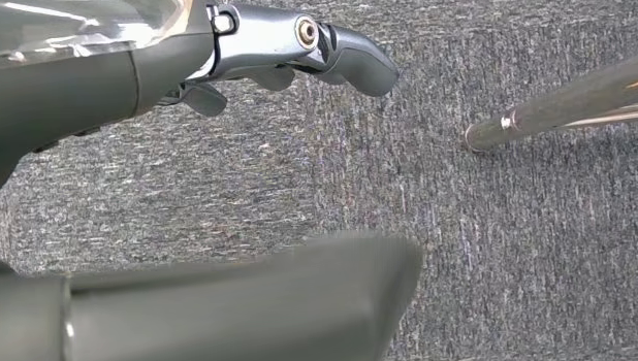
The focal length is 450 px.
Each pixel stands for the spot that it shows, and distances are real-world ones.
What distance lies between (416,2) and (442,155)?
7.12 inches

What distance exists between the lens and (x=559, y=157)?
0.560m

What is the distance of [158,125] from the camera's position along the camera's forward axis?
501 mm

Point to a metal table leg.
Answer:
[588, 96]

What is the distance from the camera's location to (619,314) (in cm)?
58.4

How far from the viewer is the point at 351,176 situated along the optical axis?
53.3cm

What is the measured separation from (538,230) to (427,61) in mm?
247

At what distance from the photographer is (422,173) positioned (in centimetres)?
54.5

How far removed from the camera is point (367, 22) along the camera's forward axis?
527 mm

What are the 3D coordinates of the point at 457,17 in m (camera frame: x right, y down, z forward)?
(0.161, -0.191, 0.538)

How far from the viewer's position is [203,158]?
51.1 cm

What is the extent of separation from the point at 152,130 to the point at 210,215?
11.8 cm

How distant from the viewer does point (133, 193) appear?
1.649ft

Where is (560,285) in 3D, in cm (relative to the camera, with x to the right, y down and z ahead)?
(29.7, 13.0, 57.0)

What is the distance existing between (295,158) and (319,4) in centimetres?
17.9
